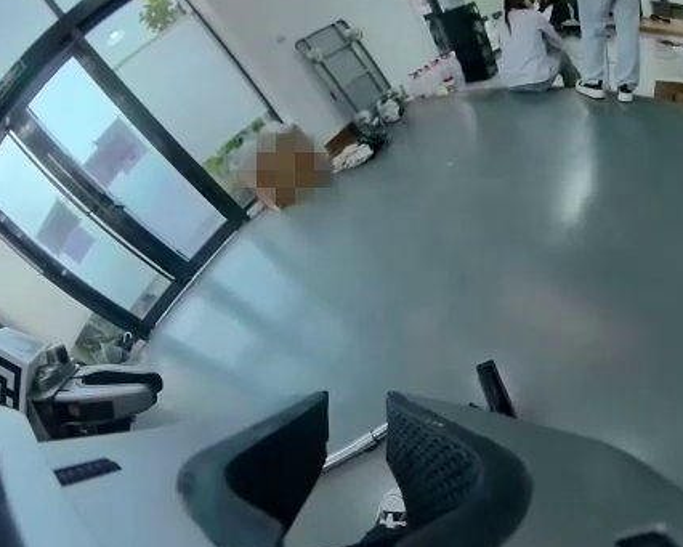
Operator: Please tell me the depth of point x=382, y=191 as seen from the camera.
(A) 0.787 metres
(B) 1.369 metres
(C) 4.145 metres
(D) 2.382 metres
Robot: B
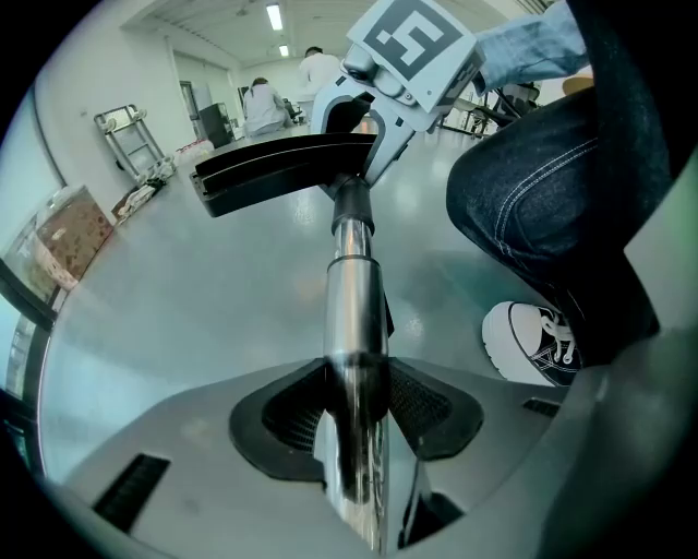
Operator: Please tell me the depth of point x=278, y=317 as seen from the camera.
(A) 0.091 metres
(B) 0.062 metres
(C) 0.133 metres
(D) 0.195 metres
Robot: D
